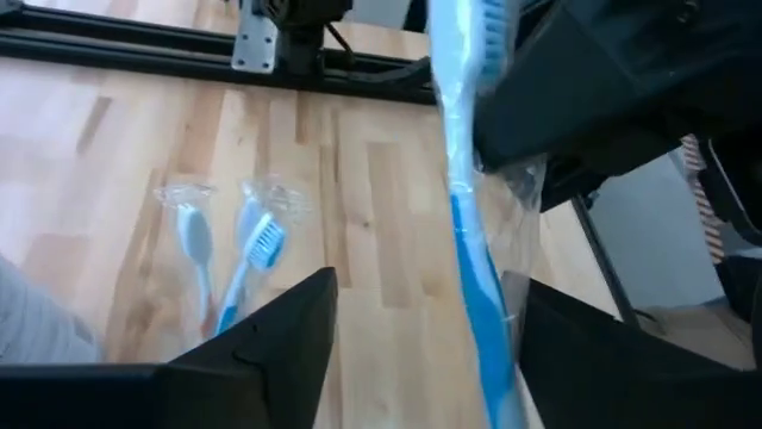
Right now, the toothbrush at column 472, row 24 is 67 millimeters from the gripper tips.
